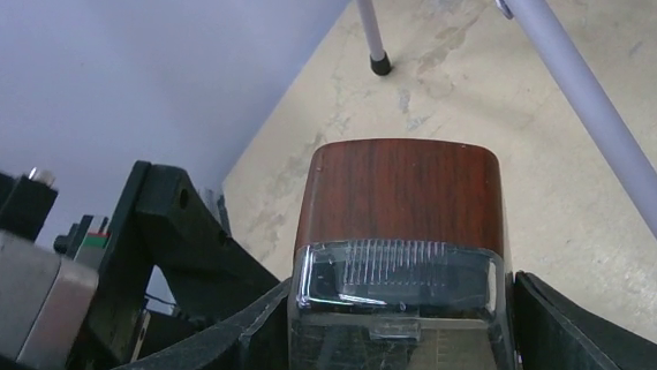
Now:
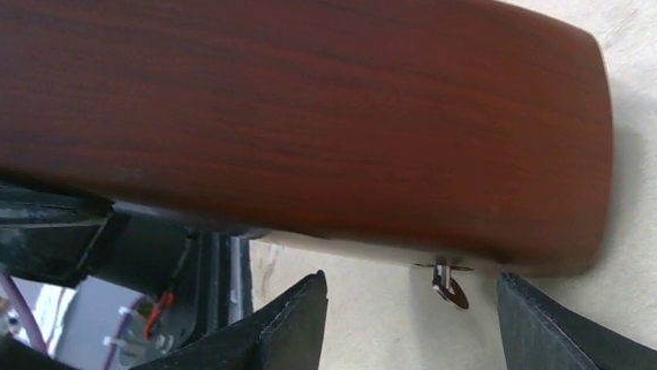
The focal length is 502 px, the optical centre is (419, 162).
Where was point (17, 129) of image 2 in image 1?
moved
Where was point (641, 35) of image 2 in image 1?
[514, 173]
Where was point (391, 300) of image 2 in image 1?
hidden
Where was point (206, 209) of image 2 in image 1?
on the gripper
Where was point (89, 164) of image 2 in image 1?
moved
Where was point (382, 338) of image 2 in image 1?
out of view
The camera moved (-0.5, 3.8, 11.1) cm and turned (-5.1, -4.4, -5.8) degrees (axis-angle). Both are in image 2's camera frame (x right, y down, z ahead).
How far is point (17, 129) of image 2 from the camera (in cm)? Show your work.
Match in image 1: it moved, so can't triangulate
Depth ≈ 9.8 cm
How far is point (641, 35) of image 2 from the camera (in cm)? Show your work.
Match in image 1: (514, 173)
Lens distortion: small
With the camera's turn undone = (514, 173) rotated by (5.1, 4.4, 5.8) degrees = (555, 140)
Shift in y = 140 − 35 = 105 px
Pixels from centre = 140 − 162 = -22 px
Depth = (focal length × move down − pixels from centre × move ahead) ÷ shift = (502 × 3.8 − (-22) × 11.1) ÷ 105 = (1907.6 − (-244.2)) ÷ 105 = 2151.8 ÷ 105 = 20.5 cm
